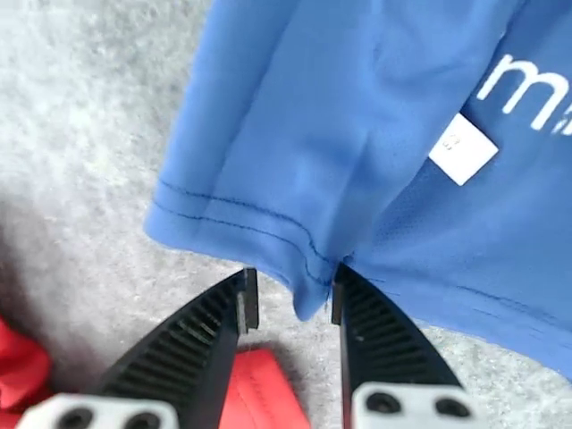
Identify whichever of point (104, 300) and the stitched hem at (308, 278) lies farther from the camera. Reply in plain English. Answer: Point (104, 300), I'd say.
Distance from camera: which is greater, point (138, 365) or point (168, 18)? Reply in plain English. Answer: Point (168, 18) is the farther one.
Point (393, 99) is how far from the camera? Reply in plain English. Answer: Close to 12.5 centimeters.
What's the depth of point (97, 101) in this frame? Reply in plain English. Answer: Its depth is about 13.8 centimeters.
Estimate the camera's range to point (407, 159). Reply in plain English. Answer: Depth: 13.0 centimeters.
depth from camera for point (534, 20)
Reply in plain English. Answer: Roughly 11.5 centimeters.
